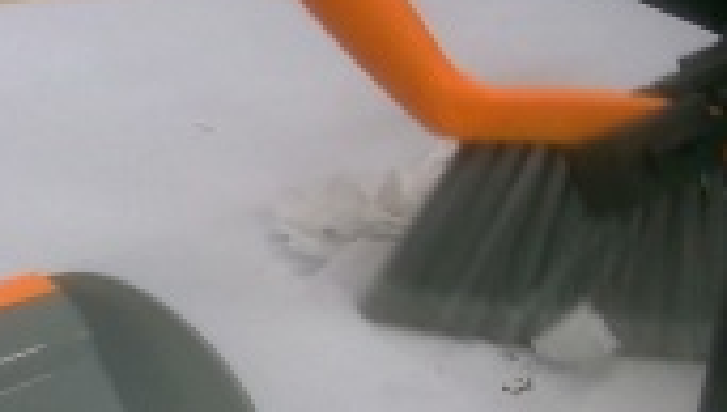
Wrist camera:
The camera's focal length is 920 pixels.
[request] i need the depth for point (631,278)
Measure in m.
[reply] About 0.312 m.
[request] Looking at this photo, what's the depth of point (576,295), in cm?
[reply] About 30.7 cm.
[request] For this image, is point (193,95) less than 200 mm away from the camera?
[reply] No.
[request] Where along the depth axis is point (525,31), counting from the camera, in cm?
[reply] About 57.1 cm.
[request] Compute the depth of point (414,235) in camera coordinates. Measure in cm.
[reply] About 31.1 cm.
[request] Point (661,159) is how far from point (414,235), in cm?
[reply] About 7.7 cm.
